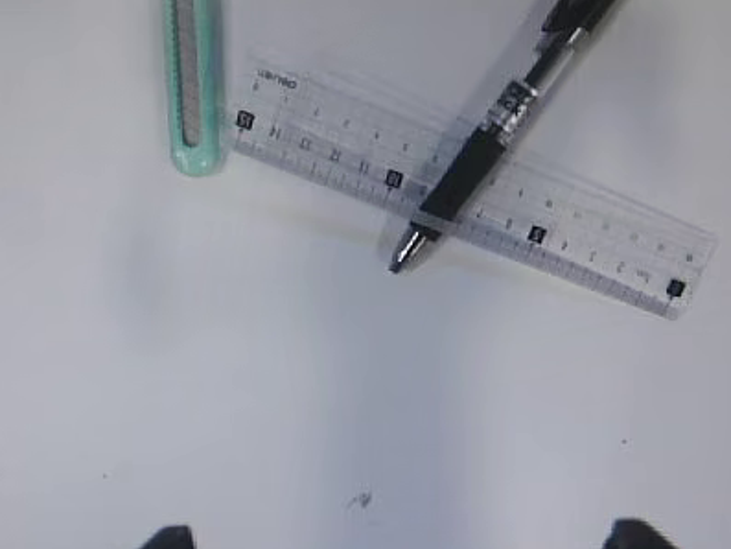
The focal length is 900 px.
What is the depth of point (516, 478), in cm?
31.5
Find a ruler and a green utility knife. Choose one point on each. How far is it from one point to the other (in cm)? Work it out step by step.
Ruler: at (317, 126), depth ≈ 28.5 cm
Green utility knife: at (199, 11), depth ≈ 29.3 cm
Offset in the image plane ≈ 5.4 cm
Depth offset = 29.3 − 28.5 = 0.8 cm
Distance = √(offset in the image plane² + depth offset²) = √(5.4² + 0.8²) = 5.5 cm
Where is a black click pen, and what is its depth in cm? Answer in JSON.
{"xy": [568, 34], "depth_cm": 28.2}
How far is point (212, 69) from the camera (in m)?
0.30
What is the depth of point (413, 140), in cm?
28.8
